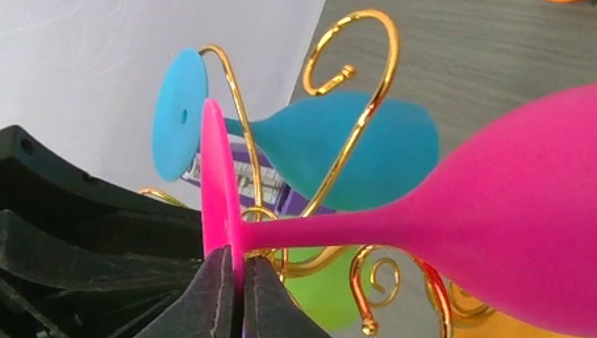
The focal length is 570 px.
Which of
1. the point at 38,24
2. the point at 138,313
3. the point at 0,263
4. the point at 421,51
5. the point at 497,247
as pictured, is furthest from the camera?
the point at 38,24

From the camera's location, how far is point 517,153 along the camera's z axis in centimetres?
14.1

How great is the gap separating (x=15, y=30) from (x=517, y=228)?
72.1cm

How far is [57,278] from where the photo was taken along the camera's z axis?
203 millimetres

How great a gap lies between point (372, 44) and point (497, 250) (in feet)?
2.036

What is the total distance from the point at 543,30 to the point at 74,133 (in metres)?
0.592

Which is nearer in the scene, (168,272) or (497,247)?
(497,247)

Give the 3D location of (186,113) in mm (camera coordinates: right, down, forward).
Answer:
(-63, -31, 316)

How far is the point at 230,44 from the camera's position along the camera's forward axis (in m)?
0.862

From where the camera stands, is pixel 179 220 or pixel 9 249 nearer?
pixel 9 249

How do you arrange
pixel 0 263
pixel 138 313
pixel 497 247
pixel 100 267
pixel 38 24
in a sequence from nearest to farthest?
pixel 497 247 → pixel 0 263 → pixel 100 267 → pixel 138 313 → pixel 38 24

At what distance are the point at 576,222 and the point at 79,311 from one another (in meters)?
0.189

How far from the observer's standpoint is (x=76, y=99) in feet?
2.514

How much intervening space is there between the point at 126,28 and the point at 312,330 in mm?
756

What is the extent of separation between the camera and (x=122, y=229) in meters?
0.249

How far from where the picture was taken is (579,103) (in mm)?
145

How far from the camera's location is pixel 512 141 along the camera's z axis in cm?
14.4

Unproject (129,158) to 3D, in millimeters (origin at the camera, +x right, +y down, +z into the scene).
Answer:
(-253, -16, 834)

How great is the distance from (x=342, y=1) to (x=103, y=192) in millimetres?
619

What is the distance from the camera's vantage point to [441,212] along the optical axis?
0.475 ft

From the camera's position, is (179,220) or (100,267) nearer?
(100,267)

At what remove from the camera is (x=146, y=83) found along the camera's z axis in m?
0.811

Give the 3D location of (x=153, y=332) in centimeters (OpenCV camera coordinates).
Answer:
(-2.3, 2.5, 8.6)
